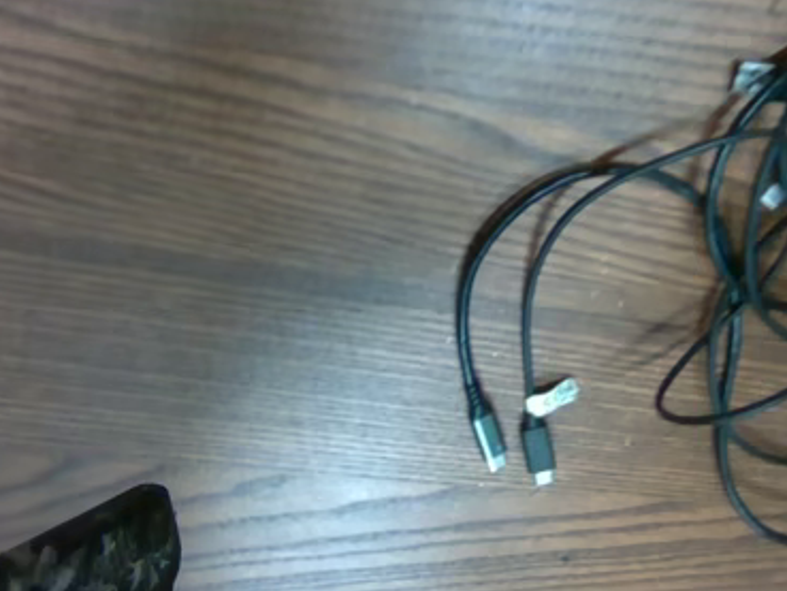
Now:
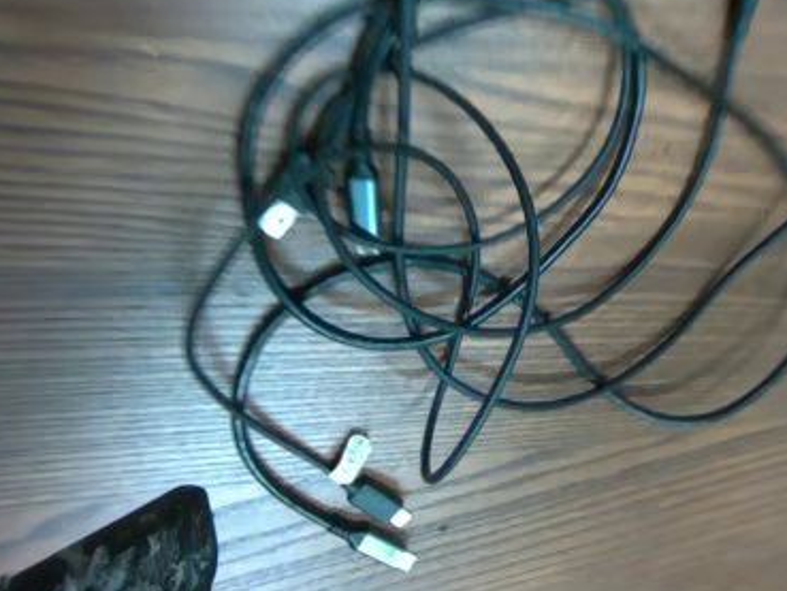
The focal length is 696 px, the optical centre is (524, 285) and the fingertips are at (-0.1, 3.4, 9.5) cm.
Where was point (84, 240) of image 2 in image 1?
[330, 247]
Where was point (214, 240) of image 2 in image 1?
[432, 262]
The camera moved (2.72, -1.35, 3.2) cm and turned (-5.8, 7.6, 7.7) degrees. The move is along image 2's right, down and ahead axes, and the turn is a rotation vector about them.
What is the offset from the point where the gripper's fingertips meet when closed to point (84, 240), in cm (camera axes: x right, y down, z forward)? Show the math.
Same point in image 1: (330, 247)
Lens distortion: small
Without the rotation = (330, 247) rotated by (5.8, -7.6, -7.7) degrees = (215, 207)
Shift in x = 215 − 84 = 131 px
Pixels from centre = 215 − 524 = -309 px
Depth = (focal length × move right − pixels from centre × move ahead) ÷ shift = (696 × 2.72 − (-309) × 3.2) ÷ 131 = (1893.12 − (-988.8)) ÷ 131 = 2881.92 ÷ 131 = 22.0 cm
Right of the camera ≈ -14.1 cm
Down from the camera ≈ -1.4 cm
Offset = (right, down, depth) − fingertips = (-14.1, -1.4, 22.0) − (-0.1, 3.4, 9.5) = (-14.0, -4.8, 12.5) cm
Would the fingertips close on that exact spot? no
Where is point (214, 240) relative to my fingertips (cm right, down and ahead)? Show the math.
Same point in image 1: (432, 262)
Lens distortion: small
Without the rotation = (432, 262) rotated by (5.8, -7.6, -7.7) degrees = (328, 209)
Shift in x = 328 − 214 = 114 px
Pixels from centre = 328 − 524 = -196 px
Depth = (focal length × move right − pixels from centre × move ahead) ÷ shift = (696 × 2.72 − (-196) × 3.2) ÷ 114 = (1893.12 − (-627.2)) ÷ 114 = 2520.32 ÷ 114 = 22.1 cm
Right of the camera = (x − centre x) × depth ÷ focal length = (214 − 524) × 22.1 ÷ 696 = -9.8 cm
Down from the camera = (y − centre y) × depth ÷ focal length = (240 − 285) × 22.1 ÷ 696 = -1.4 cm
Offset = (right, down, depth) − fingertips = (-9.8, -1.4, 22.1) − (-0.1, 3.4, 9.5) = (-9.7, -4.8, 12.6) cm
Would the fingertips close on that exact spot? no
